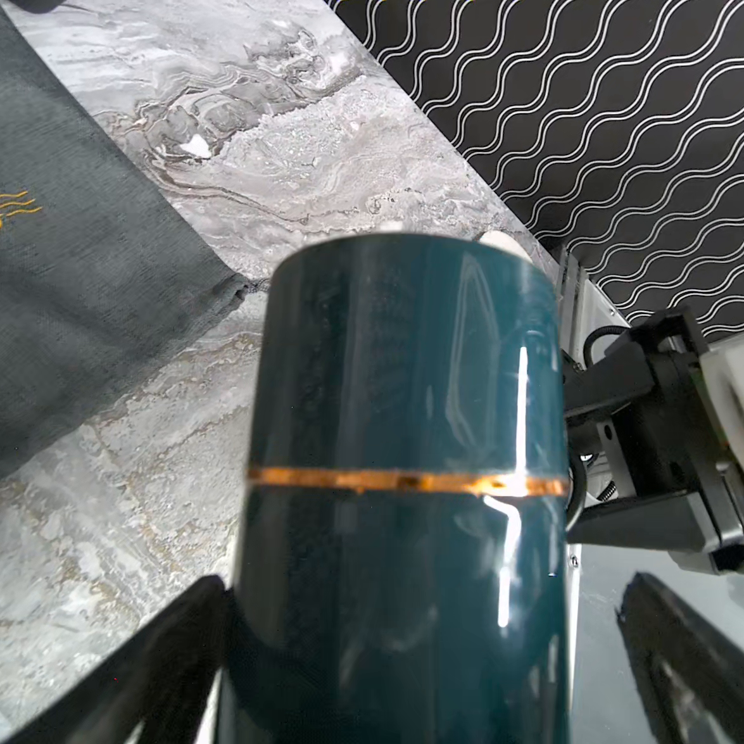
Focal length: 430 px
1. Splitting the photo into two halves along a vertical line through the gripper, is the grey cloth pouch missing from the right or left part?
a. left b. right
b
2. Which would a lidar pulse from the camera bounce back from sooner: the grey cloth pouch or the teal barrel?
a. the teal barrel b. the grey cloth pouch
a
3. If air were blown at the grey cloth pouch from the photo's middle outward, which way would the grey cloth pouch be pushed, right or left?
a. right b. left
b
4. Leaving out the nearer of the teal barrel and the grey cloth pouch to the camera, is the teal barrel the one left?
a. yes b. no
b
